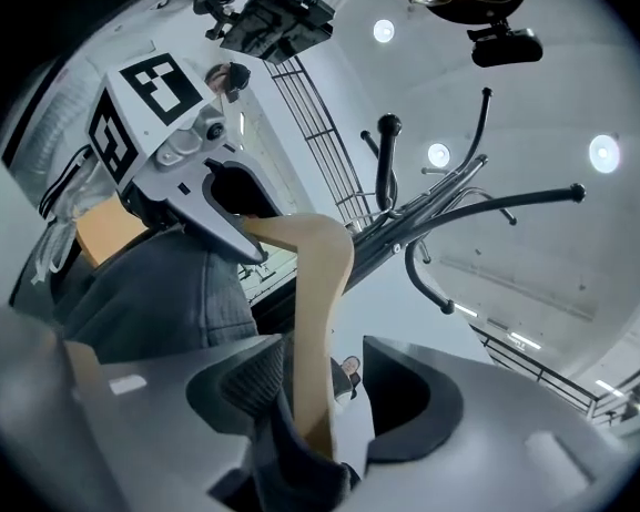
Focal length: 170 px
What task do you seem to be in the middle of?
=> Handling a clothes hanger
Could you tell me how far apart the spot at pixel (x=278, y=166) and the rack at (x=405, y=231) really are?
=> That's roughly 4.46m.
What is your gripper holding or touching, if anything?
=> A wooden hanger
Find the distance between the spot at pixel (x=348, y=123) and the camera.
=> 3.43m, roughly.
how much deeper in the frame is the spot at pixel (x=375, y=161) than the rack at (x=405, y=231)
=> Approximately 3.92m.
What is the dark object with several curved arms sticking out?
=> It is a coat rack.
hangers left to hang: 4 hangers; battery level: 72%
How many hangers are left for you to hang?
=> There are 4 hangers left to hang.
